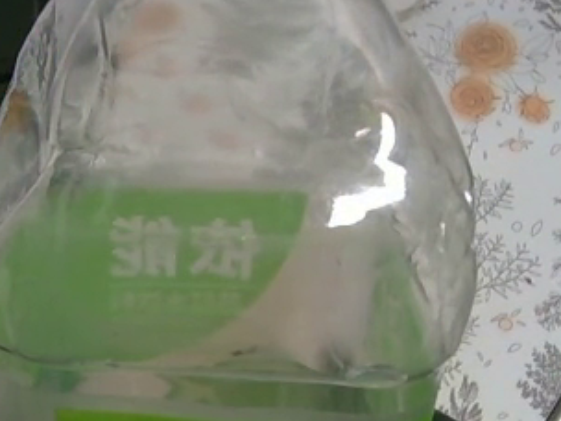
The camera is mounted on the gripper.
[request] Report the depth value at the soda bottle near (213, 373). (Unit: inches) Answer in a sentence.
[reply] Relative to the camera, the soda bottle near (213, 373) sits at a depth of 2.7 in.
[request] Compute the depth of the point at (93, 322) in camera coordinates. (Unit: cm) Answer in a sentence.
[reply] The depth of the point at (93, 322) is 6.8 cm.
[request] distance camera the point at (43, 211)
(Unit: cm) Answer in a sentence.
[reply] The camera sees the point at (43, 211) at a depth of 7.1 cm.
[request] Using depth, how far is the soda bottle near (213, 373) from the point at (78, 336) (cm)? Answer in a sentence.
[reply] The soda bottle near (213, 373) and the point at (78, 336) are 1.4 cm apart.
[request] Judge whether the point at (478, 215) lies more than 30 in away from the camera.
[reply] no
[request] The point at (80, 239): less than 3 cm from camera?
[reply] no
